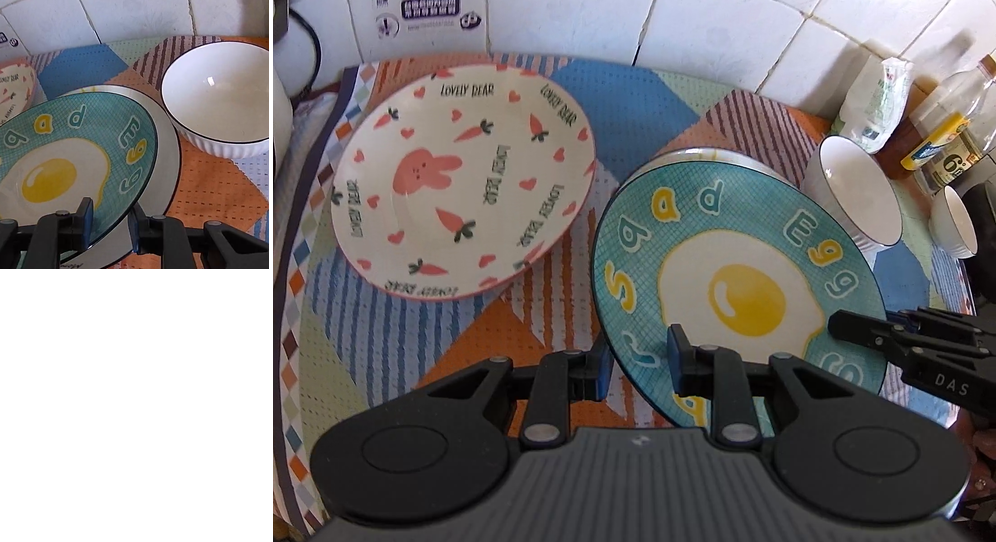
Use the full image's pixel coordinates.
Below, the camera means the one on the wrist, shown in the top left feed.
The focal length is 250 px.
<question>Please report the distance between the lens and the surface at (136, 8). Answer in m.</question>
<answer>It's about 0.321 metres away.</answer>
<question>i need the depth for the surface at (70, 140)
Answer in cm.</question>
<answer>Close to 22.0 centimetres.</answer>
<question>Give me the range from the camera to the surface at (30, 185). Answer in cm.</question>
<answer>Close to 19.7 centimetres.</answer>
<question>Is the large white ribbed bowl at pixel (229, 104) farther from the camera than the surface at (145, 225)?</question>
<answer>yes</answer>
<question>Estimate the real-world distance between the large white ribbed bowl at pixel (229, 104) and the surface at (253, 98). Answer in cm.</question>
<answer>Somewhere around 2.4 centimetres.</answer>
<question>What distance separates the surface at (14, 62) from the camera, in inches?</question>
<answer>Close to 17.2 inches.</answer>
